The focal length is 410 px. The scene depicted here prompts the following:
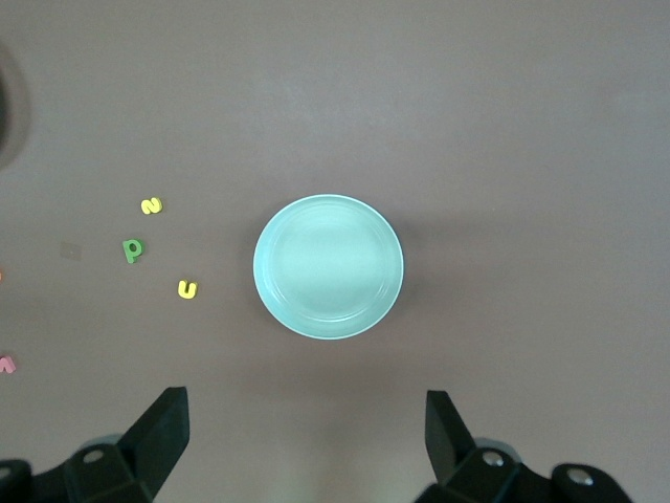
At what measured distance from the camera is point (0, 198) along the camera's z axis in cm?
54.3

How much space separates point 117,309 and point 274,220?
10.60 inches

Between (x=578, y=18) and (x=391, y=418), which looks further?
(x=391, y=418)

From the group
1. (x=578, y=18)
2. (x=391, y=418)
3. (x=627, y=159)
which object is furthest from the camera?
(x=391, y=418)

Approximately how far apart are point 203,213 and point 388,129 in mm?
268

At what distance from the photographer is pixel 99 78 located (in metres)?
0.51

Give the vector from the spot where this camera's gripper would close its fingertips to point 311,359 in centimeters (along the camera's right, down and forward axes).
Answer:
(-2.7, 9.5, 42.5)

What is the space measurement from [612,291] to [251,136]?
53.5 cm

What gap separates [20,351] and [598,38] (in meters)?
0.89

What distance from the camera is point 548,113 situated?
1.665 feet

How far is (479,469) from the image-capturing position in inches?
3.94

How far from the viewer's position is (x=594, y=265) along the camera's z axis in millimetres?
550

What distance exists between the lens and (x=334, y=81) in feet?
1.66

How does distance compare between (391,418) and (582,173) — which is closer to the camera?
(582,173)

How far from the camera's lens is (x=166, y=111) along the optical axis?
0.52 metres

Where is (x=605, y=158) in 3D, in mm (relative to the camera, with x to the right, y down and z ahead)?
(346, -122, 519)

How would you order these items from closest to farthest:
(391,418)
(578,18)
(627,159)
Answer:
(578,18)
(627,159)
(391,418)

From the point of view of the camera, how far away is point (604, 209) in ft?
1.75

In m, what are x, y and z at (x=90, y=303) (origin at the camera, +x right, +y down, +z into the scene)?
(-0.354, 0.072, 0.575)

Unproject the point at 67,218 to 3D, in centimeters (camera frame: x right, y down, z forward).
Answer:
(-36.9, -4.7, 54.8)

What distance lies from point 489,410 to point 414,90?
46.5cm

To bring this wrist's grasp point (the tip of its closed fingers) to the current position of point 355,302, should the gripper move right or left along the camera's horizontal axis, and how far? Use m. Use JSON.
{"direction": "right", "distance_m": 0.035}

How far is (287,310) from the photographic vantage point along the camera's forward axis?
55.8 centimetres

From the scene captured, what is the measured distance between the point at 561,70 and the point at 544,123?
6.4cm

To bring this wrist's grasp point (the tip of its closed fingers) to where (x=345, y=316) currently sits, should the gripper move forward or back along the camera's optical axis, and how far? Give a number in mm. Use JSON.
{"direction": "forward", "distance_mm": 398}

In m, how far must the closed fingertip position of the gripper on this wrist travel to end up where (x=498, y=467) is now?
0.08
